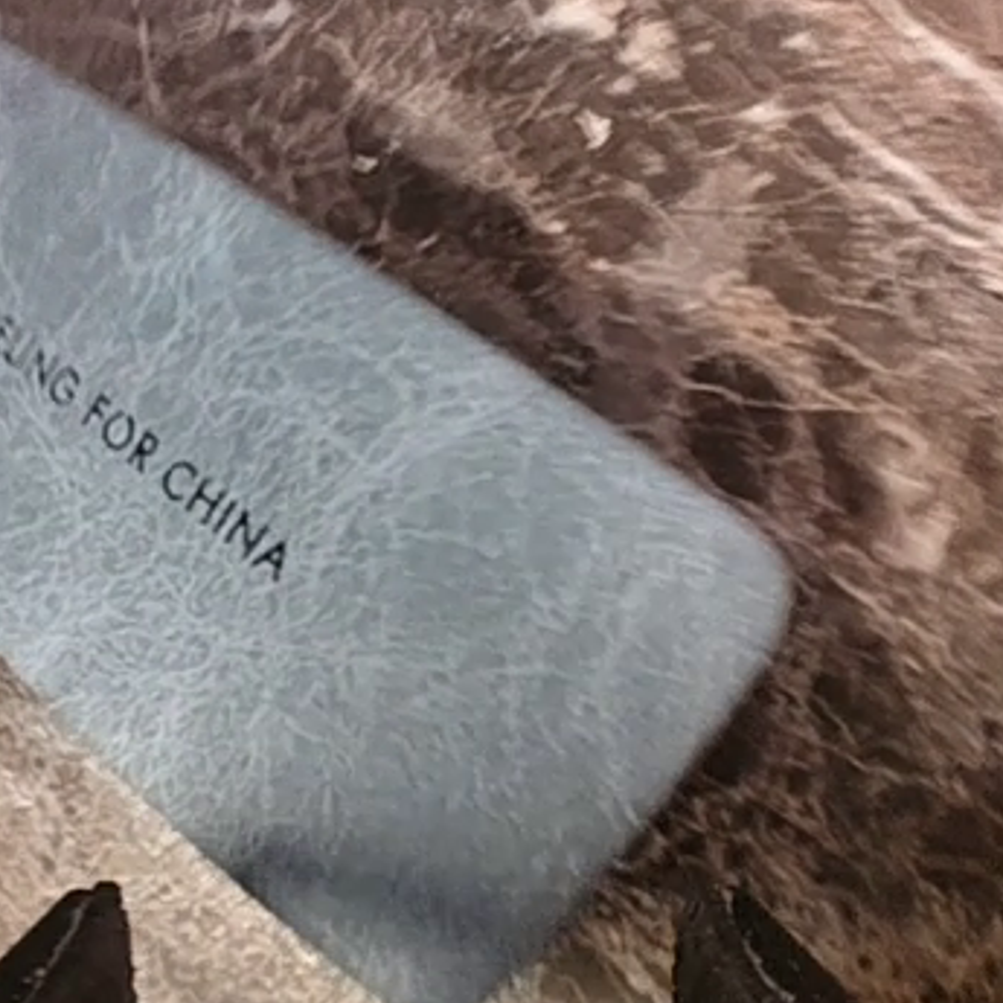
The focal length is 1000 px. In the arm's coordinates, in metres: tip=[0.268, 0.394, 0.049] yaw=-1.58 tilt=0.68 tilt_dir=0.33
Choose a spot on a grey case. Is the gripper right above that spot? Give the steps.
Grey case: at (391, 623)
Spot straight below the gripper: (408, 938)
Error right in the picture ≈ -0.001 m
Error up in the picture ≈ 0.033 m
Picture right, in the arm's axes = (cos(yaw), sin(yaw)) = (cos(-1.58), sin(-1.58)) = (-0.009, -1.000)
Picture up, in the arm's axes = (-sin(yaw), cos(yaw)) = (1.000, -0.009)
Move = error right · picture right + error up · picture up = -0.001 · (-0.009, -1.000) + 0.033 · (1.000, -0.009) = (0.033, 0.001) m
Target = tip + move = (0.268, 0.394) + (0.033, 0.001) = (0.301, 0.395) m
Distance to move = √(0.033² + 0.001²) = 0.033 m
Lined up (within 0.02 m)? 0.033 ≥ 0.02, so no
